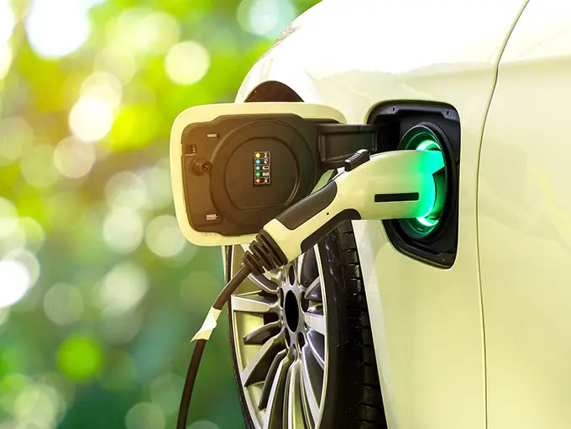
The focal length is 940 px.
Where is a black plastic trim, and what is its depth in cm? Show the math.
Location: (452, 153)
Edge pixels: (416, 103), (435, 266)
Size in pixels = sqrt((435 - 416)**2 + (266 - 103)**2) = 164 px
Physical size ~ 19.7 cm
Depth = focal length * physical size / size in pixels = 940 * 19.7 / 164 = 112.9 cm
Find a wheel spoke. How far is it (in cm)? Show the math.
Location: (311, 383)
Edge pixels: (306, 346), (316, 421)
Size in pixels = sqrt((316 - 306)**2 + (421 - 346)**2) = 76 px
Physical size ~ 11.8 cm
Depth = focal length * physical size / size in pixels = 940 * 11.8 / 76 = 145.9 cm
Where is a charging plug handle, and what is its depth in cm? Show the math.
Location: (351, 202)
Edge pixels: (245, 259), (442, 160)
Size in pixels = sqrt((442 - 245)**2 + (259 - 160)**2) = 220 px
Physical size ~ 26.7 cm
Depth = focal length * physical size / size in pixels = 940 * 26.7 / 220 = 114.1 cm
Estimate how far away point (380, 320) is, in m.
1.233
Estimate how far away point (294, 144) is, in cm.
125.0
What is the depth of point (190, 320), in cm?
213.9
